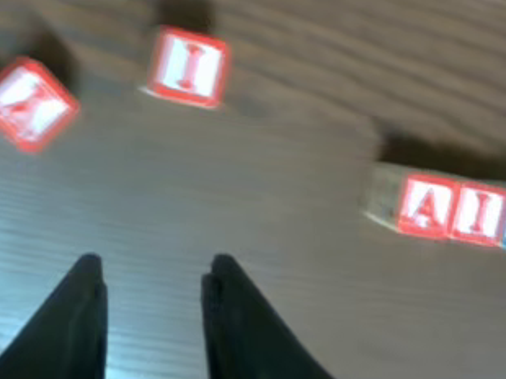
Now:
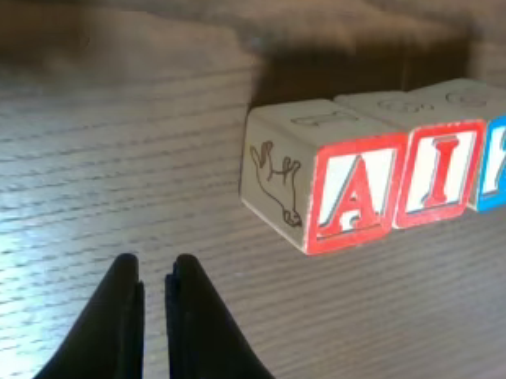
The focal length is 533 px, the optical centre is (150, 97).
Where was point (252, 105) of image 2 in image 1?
[375, 160]
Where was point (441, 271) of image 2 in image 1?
[496, 320]
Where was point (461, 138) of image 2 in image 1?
[493, 196]
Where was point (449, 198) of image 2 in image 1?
[485, 232]
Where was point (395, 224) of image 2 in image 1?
[452, 235]
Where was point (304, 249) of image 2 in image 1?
[398, 229]
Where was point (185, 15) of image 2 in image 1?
[349, 106]
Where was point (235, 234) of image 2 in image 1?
[358, 233]
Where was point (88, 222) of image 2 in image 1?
[285, 197]
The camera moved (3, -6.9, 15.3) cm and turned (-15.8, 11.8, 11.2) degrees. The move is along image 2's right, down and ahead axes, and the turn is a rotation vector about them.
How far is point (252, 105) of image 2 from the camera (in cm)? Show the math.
In image 1: (375, 160)
Lens distortion: small
With the camera's turn undone = (375, 160) rotated by (15.8, -11.8, -11.2) degrees = (250, -20)
Shift in y = -20 − 105 = -125 px
Pixels from centre = -20 − 97 = -117 px
Depth = (focal length × move down − pixels from centre × move ahead) ÷ shift = (533 × (-6.9) − (-117) × 15.3) ÷ (-125) = (-3677.7 − (-1790.1)) ÷ (-125) = -1887.6 ÷ (-125) = 15.1 cm
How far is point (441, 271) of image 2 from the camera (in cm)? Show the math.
In image 1: (496, 320)
Lens distortion: small
With the camera's turn undone = (496, 320) rotated by (15.8, -11.8, -11.2) degrees = (360, 99)
Shift in y = 99 − 271 = -172 px
Pixels from centre = 99 − 97 = 2 px
Depth = (focal length × move down − pixels from centre × move ahead) ÷ shift = (533 × (-6.9) − 2 × 15.3) ÷ (-172) = (-3677.7 − 30.6) ÷ (-172) = -3708.3 ÷ (-172) = 21.6 cm
